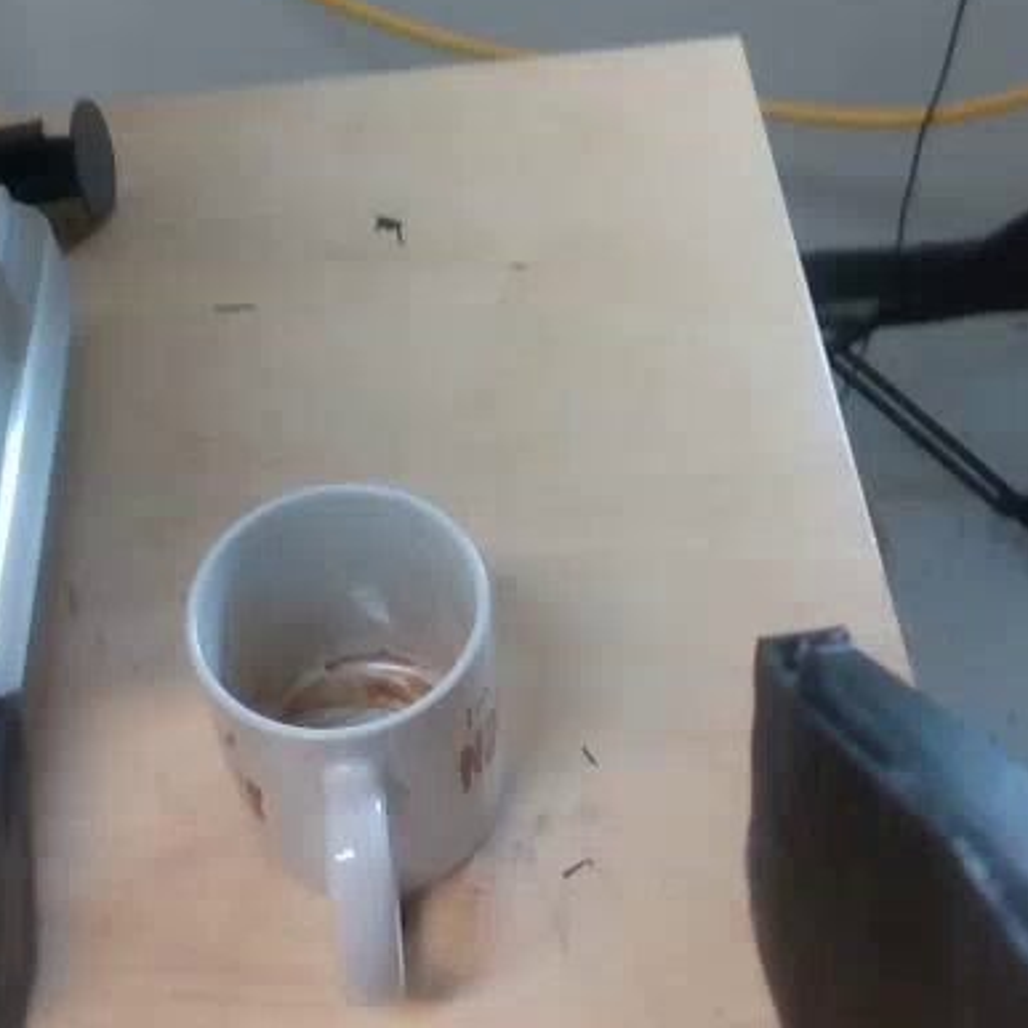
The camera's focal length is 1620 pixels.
### Is a small leftward camera yaw a good way to centre the white mug?
A. no
B. yes
B

### Is the white mug lost if only the left half of the frame is kept?
A. no
B. yes
A

